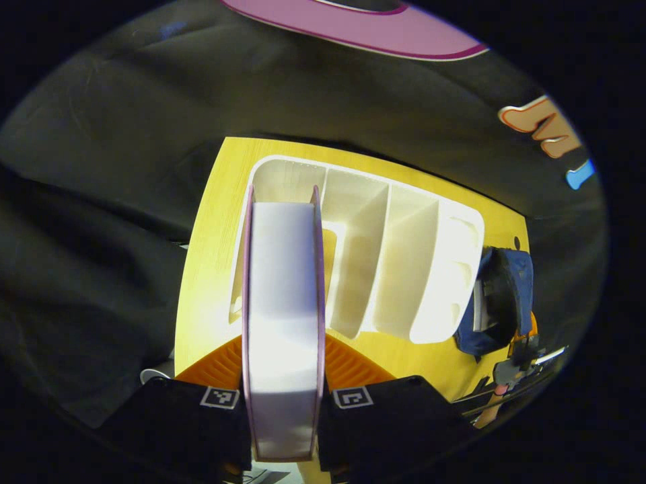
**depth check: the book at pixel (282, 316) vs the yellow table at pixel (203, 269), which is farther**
yellow table

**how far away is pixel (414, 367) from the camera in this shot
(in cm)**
41.6

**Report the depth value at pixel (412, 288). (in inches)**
12.6

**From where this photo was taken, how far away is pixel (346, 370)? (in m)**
0.094

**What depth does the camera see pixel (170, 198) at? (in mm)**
393

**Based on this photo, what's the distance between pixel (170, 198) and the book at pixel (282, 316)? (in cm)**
46.5

